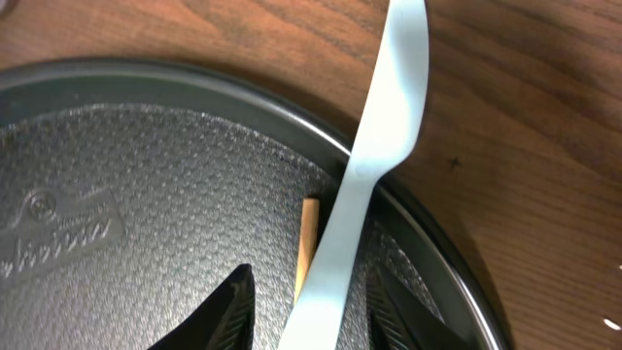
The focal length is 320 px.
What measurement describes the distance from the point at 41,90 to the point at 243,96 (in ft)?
0.328

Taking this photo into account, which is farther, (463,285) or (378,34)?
(378,34)

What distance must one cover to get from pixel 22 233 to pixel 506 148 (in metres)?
0.232

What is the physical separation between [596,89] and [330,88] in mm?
120

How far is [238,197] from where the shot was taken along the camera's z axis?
0.146 meters

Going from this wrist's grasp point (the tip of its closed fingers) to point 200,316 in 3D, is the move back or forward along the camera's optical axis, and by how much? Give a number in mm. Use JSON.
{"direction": "back", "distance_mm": 28}

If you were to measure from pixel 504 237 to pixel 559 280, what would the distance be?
0.094ft

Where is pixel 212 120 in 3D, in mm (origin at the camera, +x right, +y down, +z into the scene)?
(-45, -25, 148)

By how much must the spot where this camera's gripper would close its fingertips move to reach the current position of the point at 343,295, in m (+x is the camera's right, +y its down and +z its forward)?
(0.014, 0.011, 0.025)

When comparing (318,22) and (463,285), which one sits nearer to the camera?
(463,285)

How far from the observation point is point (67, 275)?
5.84 inches

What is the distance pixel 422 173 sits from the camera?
0.144 meters

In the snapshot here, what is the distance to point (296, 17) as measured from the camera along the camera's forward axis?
15.4cm

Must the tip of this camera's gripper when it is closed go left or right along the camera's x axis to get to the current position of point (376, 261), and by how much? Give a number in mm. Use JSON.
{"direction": "right", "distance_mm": 31}

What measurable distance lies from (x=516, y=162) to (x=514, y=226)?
0.028 meters

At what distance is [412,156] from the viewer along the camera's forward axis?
0.477 ft

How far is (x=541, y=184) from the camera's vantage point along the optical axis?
0.461ft

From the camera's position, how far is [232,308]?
0.081 meters

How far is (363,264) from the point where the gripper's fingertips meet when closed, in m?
0.052

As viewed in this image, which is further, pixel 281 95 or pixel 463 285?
pixel 281 95

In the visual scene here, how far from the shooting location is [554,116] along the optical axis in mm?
142

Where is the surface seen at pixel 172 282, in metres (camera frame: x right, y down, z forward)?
(-0.063, 0.050, 0.145)

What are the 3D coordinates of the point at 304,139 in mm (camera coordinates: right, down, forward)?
(-1, -15, 140)

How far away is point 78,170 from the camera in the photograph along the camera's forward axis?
5.96 inches

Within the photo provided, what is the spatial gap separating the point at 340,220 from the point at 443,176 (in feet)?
0.185
